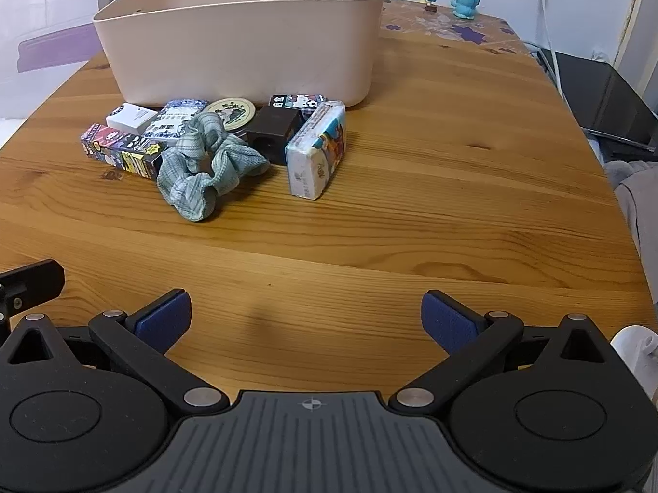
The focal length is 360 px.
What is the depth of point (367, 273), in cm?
22.8
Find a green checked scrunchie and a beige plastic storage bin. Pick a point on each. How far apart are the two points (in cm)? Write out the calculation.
Green checked scrunchie: at (186, 187), depth ≈ 24.8 cm
Beige plastic storage bin: at (255, 31), depth ≈ 27.0 cm
Gap in the image plane ≈ 13.9 cm
Depth gap = 27.0 - 24.8 = 2.2 cm
Distance = √(gap in the image plane² + depth gap²) = √(13.9² + 2.2²) = 14.1 cm
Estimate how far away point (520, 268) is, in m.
0.225
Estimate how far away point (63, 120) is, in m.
0.372
